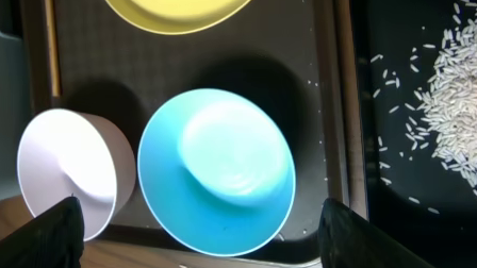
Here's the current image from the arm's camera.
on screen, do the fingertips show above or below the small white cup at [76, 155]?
below
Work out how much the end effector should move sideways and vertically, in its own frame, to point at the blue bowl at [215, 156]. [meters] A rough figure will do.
right by 0.01 metres; down by 0.09 metres
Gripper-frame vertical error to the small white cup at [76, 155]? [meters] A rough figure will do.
down by 0.12 metres
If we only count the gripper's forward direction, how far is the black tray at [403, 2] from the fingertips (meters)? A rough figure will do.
around 0.16 metres
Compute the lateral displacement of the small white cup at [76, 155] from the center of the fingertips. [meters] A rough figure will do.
left by 0.12 metres
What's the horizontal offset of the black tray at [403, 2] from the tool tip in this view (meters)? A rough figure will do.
right by 0.14 metres
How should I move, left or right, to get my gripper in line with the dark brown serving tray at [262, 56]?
right
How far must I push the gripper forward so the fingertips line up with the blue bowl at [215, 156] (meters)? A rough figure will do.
around 0.17 metres
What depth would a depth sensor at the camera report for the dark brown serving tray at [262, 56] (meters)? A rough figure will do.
around 0.27 metres
